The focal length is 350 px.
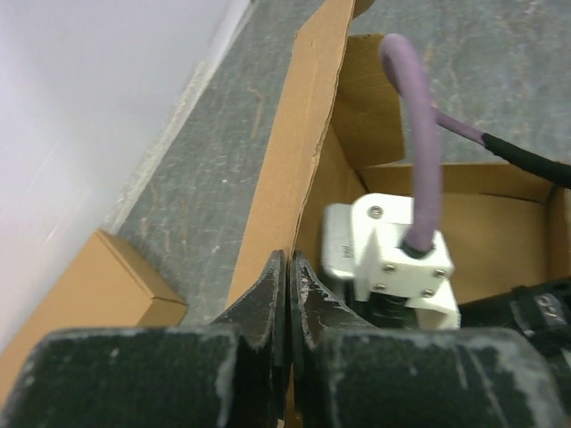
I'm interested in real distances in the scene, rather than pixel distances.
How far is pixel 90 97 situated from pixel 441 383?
0.60 meters

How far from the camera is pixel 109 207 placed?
1.880ft

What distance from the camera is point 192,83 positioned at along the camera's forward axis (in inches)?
25.19

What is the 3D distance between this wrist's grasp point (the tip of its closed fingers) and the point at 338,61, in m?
0.09

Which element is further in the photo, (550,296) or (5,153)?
(5,153)

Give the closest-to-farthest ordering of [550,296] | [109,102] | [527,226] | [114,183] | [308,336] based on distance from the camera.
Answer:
[308,336]
[550,296]
[527,226]
[109,102]
[114,183]

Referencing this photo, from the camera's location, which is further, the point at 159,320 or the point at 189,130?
the point at 189,130

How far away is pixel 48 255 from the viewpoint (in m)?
0.52

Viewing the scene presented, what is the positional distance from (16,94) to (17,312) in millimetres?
314

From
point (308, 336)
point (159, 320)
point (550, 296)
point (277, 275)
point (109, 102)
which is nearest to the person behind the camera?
point (308, 336)

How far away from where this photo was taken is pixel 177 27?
1.947ft

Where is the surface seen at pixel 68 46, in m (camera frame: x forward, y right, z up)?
(0.469, -0.304, 0.227)

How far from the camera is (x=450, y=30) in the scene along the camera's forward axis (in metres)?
0.47

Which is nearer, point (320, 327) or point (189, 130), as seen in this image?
point (320, 327)

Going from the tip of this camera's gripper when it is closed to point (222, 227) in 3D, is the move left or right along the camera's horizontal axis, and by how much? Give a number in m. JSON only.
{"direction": "left", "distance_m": 0.096}

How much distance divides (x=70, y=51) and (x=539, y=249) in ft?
2.01

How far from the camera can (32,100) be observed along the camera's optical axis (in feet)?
1.48

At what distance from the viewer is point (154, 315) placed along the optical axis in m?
0.43

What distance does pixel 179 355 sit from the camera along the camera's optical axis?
0.109ft

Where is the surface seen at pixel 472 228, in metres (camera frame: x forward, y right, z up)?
(0.357, 0.187, -0.016)

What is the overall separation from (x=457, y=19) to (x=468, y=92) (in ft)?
0.41

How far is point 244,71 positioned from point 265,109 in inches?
4.34

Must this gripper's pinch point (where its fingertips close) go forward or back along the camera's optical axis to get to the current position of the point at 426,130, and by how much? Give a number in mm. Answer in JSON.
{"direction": "back", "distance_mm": 52}

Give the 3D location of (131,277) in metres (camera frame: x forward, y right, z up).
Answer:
(0.454, -0.209, -0.084)

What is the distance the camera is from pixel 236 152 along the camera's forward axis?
0.55 meters

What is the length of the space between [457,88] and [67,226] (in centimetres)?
58.6

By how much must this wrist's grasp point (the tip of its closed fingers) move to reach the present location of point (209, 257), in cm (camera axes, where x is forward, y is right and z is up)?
(34.4, -11.3, -4.3)
